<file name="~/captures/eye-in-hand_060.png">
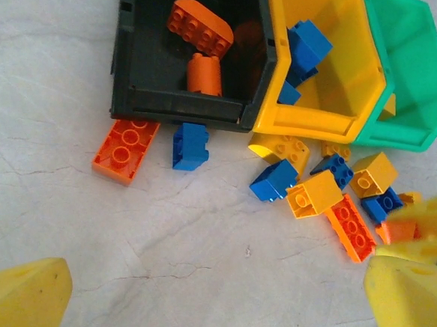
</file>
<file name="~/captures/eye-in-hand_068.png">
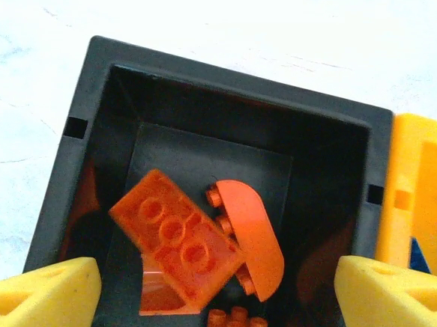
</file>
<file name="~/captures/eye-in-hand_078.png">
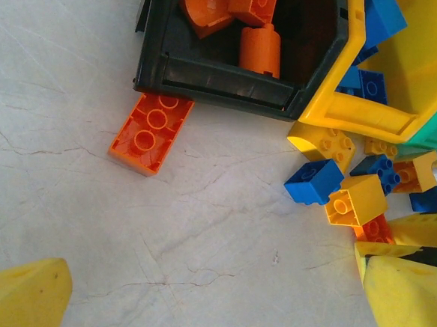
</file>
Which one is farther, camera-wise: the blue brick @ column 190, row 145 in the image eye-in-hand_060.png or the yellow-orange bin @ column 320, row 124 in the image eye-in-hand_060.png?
The yellow-orange bin is more distant.
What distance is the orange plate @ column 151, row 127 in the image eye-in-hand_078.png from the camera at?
Close to 18.2 cm.
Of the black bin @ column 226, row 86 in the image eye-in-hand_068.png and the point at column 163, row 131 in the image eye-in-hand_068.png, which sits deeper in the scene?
The point at column 163, row 131 in the image eye-in-hand_068.png sits farther back.
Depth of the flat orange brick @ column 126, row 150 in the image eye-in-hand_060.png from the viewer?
Depth: 22.2 cm.
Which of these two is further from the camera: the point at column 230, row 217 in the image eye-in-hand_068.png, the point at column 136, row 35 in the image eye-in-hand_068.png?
The point at column 136, row 35 in the image eye-in-hand_068.png, by depth.
